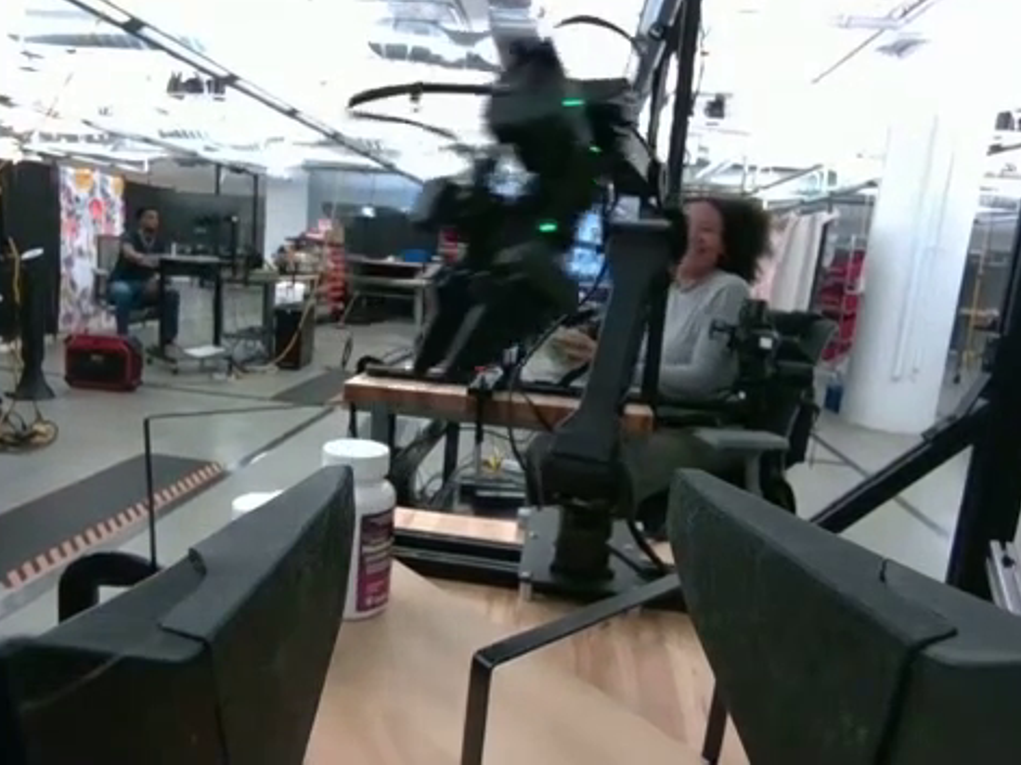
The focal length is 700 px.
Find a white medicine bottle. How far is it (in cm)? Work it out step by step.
Position in the image: (378, 501)
Opposite edges: (354, 440), (378, 611)
Apparent size = sqrt((378 - 354)**2 + (611 - 440)**2) = 173 px
True size ~ 13.9 cm
Depth = focal length * true size / apparent size = 700 * 13.9 / 173 = 56.2 cm
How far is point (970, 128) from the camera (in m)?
4.10
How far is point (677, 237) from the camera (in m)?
0.53
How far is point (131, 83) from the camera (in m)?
5.30
